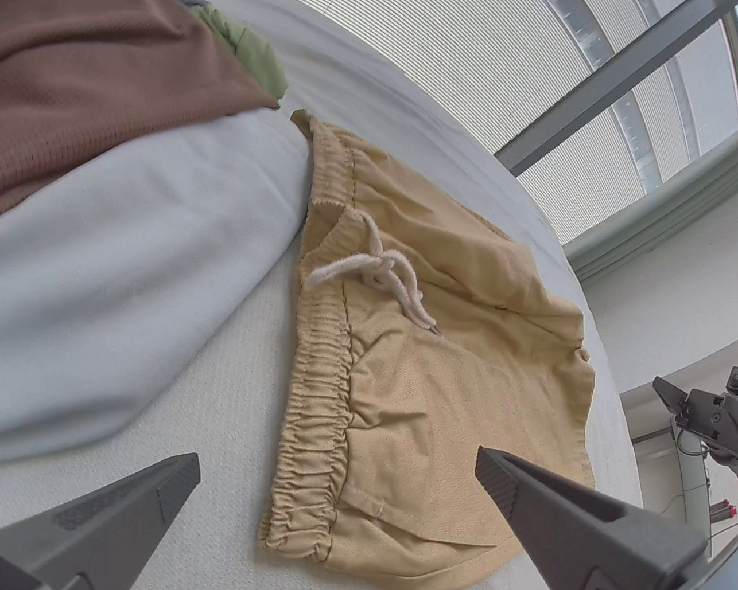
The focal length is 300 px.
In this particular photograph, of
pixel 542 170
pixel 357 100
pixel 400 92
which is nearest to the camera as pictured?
pixel 357 100

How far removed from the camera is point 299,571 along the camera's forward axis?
0.094 meters

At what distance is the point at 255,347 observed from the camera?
0.136 meters

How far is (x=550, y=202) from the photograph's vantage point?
151.6cm

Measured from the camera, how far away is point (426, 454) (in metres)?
0.163

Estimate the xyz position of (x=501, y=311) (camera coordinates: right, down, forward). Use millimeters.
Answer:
(137, 15, 297)

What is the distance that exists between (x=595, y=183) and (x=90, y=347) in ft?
6.510

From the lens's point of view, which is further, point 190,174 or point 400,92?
point 400,92

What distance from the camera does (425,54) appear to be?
100.1 centimetres

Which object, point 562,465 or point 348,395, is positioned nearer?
point 348,395

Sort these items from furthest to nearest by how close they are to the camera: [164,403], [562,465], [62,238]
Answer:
[562,465], [164,403], [62,238]

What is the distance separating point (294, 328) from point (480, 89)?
1.443 meters

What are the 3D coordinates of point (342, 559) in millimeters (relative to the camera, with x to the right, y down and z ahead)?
(-8, 114, 100)

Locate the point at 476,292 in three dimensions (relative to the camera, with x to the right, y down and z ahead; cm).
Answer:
(9.3, -0.3, 25.3)

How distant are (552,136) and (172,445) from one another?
1661mm

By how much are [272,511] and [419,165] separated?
42.8 centimetres

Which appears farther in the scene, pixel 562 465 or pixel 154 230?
pixel 562 465

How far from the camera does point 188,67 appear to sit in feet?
0.453

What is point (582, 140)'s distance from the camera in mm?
1211

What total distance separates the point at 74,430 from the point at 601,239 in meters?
2.105

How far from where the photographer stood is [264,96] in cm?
19.1

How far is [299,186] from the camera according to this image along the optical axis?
185 mm

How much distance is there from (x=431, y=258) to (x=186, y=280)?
0.537 feet
